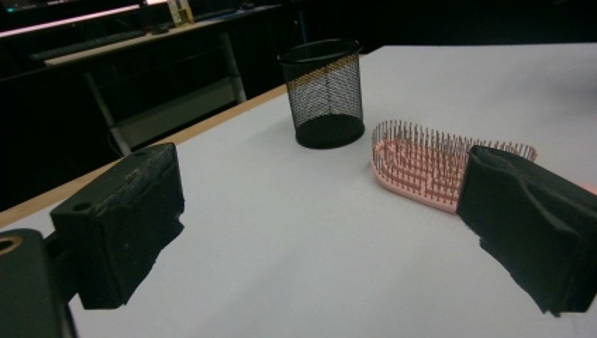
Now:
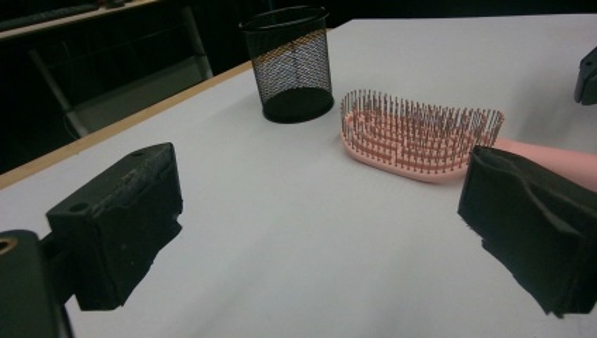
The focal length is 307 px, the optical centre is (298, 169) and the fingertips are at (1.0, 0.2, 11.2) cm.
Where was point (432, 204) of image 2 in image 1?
[460, 233]
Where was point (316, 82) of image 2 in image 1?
[347, 110]
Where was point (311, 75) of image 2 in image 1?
[343, 102]
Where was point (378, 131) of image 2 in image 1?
[408, 161]
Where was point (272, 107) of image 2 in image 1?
[304, 133]
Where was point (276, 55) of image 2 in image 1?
[309, 80]
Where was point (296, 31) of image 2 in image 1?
[330, 62]
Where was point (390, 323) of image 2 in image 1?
out of view
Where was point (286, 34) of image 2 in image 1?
[321, 62]
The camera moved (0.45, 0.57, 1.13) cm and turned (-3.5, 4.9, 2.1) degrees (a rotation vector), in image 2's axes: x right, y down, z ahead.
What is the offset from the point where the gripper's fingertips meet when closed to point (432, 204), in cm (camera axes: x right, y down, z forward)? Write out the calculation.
Match in image 1: (460, 233)
Lens distortion: small
Without the rotation = (460, 233) rotated by (3.5, -4.9, -2.1) degrees = (428, 206)
Parallax in x = 428 - 432 = -4 px, too small to triangulate
Estimated depth ≈ 20.4 cm
Right of the camera = (x - centre x) * depth / focal length = (432 - 298) * 20.4 / 307 = 8.9 cm
Down from the camera = (y - centre y) * depth / focal length = (204 - 169) * 20.4 / 307 = 2.3 cm
Offset = (right, down, depth) - fingertips = (8.9, 2.3, 20.4) - (1.0, 0.2, 11.2) = (7.9, 2.1, 9.2) cm
Would the fingertips close on that exact spot? no
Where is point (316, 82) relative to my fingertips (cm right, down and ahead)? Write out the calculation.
Match in image 1: (347, 110)
Lens distortion: small
Without the rotation = (347, 110) rotated by (3.5, -4.9, -2.1) degrees = (318, 90)
Parallax in y = 90 - 82 = 8 px, too small to triangulate
Estimated depth ≈ 31.5 cm
Right of the camera = (x - centre x) * depth / focal length = (316 - 298) * 31.5 / 307 = 1.8 cm
Down from the camera = (y - centre y) * depth / focal length = (82 - 169) * 31.5 / 307 = -8.9 cm
Offset = (right, down, depth) - fingertips = (1.8, -8.9, 31.5) - (1.0, 0.2, 11.2) = (0.8, -9.1, 20.3) cm
Would the fingertips close on that exact spot? no
